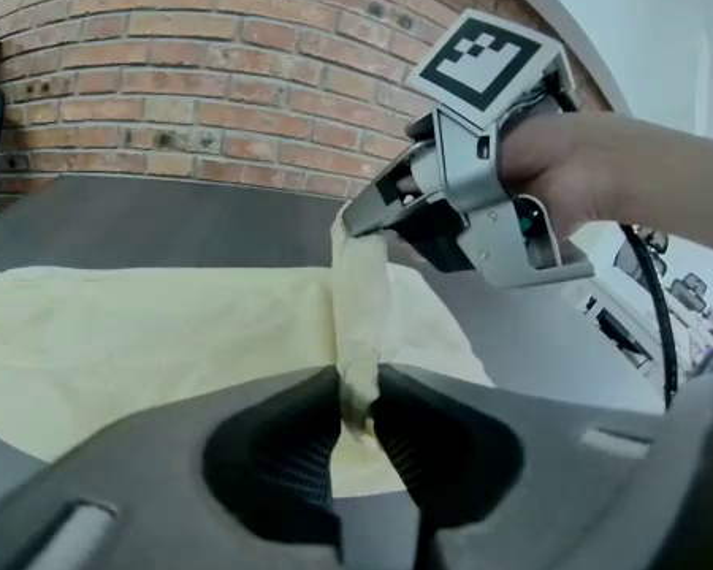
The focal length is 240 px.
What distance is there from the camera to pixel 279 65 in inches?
13.47

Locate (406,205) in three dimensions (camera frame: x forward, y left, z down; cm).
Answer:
(15.0, -3.3, -5.2)

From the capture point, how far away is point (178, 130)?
1.195 feet

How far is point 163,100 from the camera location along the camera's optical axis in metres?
0.315

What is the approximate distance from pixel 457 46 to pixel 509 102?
4.9cm

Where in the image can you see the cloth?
[137,342]

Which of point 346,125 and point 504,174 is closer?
point 504,174

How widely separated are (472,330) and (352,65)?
54.2 cm

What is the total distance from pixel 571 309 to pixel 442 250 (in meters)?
0.494

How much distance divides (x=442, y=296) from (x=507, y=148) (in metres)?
0.271

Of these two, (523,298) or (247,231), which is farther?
(523,298)

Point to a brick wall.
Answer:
[200, 41]

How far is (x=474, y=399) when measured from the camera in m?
0.068

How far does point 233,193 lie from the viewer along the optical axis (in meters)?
0.443

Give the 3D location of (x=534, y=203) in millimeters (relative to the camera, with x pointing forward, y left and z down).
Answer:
(109, -99, -42)

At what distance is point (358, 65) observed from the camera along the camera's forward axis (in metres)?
0.377

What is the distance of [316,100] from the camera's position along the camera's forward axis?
40.7cm

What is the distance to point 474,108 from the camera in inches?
3.59

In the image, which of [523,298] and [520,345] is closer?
[520,345]
